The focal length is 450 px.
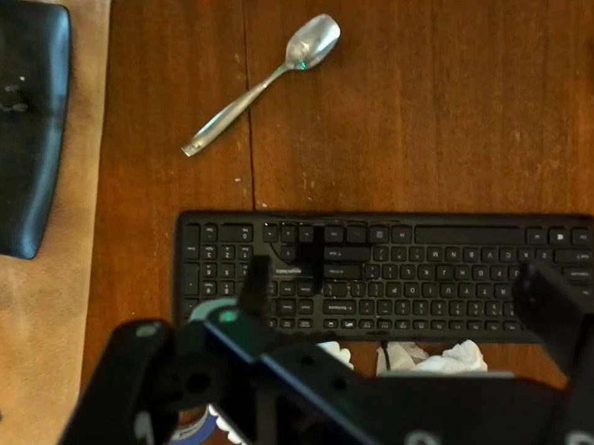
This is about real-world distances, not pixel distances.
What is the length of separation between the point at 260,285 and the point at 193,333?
0.082ft

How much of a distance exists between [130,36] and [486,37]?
37.5 centimetres

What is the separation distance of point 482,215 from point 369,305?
0.15m

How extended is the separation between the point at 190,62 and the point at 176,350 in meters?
0.44

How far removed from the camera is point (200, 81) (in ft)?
1.60

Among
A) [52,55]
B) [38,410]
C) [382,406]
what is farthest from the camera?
[38,410]

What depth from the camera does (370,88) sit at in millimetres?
482

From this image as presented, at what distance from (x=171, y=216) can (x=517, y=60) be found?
40.5cm

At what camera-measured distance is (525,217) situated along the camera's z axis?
47.5 cm

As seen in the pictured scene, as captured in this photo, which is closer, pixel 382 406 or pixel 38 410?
pixel 382 406

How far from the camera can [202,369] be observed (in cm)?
11.4

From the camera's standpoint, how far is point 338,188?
49.2cm

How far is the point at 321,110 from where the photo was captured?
48.6 centimetres

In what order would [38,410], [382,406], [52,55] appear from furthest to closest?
[38,410] → [52,55] → [382,406]

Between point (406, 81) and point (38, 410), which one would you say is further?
point (38, 410)

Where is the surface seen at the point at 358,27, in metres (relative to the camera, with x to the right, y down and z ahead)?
(0.065, -0.206, 0.477)

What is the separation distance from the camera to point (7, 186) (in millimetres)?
476

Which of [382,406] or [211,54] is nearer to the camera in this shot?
[382,406]

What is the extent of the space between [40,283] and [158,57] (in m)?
0.28

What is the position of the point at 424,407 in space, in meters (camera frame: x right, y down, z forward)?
(0.023, 0.034, 0.082)

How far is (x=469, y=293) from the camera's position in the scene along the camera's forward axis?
0.47 meters

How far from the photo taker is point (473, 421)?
0.273 feet

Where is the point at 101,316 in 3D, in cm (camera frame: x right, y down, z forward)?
(-21.9, 10.6, 51.2)
